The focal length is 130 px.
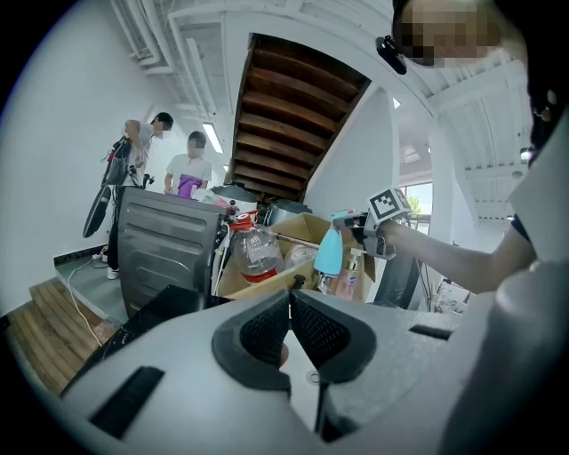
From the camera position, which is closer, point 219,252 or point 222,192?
point 219,252

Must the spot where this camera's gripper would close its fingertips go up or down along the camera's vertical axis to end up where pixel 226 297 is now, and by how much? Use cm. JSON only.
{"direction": "down", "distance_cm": 18.5}

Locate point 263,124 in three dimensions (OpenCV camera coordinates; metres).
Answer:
(-0.261, -1.213, 1.382)

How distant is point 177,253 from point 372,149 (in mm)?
1568

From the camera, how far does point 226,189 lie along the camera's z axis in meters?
1.14

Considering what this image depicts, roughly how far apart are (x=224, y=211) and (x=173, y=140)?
248.8 cm

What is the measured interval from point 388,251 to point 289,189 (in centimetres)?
216.8

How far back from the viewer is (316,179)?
2155 millimetres

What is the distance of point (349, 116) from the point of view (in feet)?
4.22

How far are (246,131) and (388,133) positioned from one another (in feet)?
5.26

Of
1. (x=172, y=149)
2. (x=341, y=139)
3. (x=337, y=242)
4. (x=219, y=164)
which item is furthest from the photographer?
(x=219, y=164)

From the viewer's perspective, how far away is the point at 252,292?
408 mm

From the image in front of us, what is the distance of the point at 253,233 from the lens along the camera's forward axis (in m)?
0.61

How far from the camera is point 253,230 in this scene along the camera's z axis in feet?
2.04

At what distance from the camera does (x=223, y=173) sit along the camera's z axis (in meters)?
3.63

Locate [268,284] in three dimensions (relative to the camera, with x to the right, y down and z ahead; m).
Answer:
(-0.053, 0.194, 0.415)

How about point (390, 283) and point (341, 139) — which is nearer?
point (390, 283)

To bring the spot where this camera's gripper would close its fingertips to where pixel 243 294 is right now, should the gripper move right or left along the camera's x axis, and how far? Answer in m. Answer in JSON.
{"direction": "left", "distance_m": 0.146}

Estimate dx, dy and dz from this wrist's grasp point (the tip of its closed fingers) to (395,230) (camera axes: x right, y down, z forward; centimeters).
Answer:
(24.9, -4.1, 15.2)

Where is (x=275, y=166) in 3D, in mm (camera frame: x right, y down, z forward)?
(-151, -878, 1898)

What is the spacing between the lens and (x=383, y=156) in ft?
2.87

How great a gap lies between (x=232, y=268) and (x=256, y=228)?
239mm

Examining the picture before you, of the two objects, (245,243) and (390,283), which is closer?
(245,243)

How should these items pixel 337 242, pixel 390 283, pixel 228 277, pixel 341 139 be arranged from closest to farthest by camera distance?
pixel 337 242
pixel 228 277
pixel 390 283
pixel 341 139

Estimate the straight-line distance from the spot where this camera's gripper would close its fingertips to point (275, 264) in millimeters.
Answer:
571

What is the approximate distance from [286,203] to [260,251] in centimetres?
93.4

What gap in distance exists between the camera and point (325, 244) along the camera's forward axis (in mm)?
395
